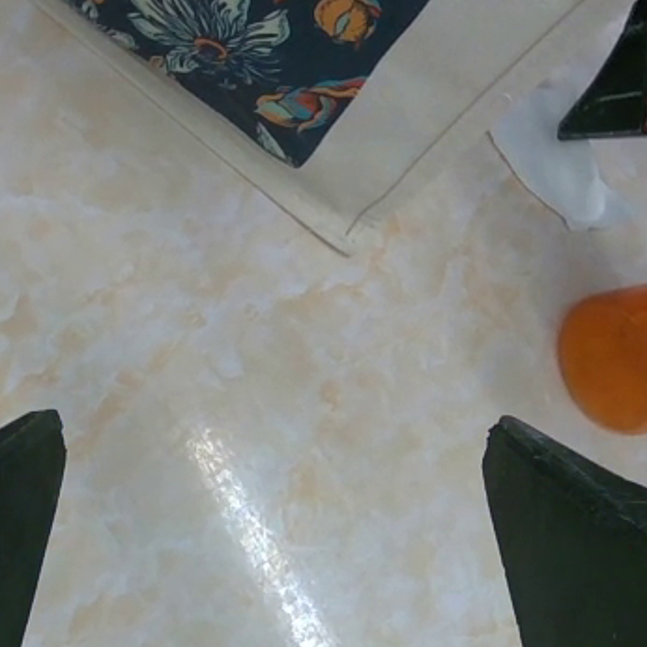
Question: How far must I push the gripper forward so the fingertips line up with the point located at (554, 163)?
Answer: 32.4 centimeters.

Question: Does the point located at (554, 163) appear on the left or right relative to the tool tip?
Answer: Right, judging by the image.

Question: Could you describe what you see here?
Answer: A glossy cream and beige marbled surface fills most of the view, with a streak of reflected light on it. A cloth with a dark floral print and a pale border lies at the top, while a thin white piece, a dark object and a rounded orange object sit along the right side. Two dark gripper fingers reach in from the lower left and lower right.

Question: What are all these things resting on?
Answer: A glossy, marbled surface

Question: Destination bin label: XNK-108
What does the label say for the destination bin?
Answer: The destination bin label says XNK-108.

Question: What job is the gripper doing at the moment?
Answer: Unclear; the gripper is open and empty

